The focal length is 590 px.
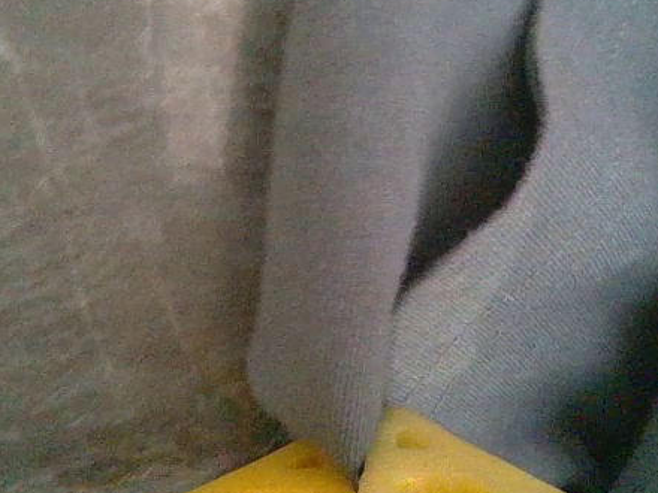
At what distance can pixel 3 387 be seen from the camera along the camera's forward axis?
81 mm

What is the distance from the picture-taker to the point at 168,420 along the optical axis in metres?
0.092

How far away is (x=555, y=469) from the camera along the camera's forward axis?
11.8 cm

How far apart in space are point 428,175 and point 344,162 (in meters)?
0.020

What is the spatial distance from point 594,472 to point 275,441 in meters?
0.067

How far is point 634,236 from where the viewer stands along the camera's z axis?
0.105 metres

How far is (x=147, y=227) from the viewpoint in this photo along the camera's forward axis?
0.082 metres

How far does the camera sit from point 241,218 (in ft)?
0.287

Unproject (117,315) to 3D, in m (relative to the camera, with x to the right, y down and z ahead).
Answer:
(-0.030, 0.010, 0.084)

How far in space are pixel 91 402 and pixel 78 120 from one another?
40 mm

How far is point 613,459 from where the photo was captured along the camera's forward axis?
0.120 meters

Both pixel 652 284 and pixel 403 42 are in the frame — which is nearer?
pixel 403 42

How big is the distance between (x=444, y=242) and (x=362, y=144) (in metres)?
0.029

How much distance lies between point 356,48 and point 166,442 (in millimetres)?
66

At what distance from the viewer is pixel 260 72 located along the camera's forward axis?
8.2 centimetres

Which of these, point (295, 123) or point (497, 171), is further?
point (497, 171)

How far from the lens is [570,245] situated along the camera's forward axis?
0.102 metres

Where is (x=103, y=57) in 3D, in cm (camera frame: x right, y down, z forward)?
(-2.8, -2.4, 7.4)

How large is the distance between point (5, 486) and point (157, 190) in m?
0.047

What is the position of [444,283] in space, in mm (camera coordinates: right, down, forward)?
(19, 6, 98)

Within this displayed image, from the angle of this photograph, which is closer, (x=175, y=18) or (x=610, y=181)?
(x=175, y=18)
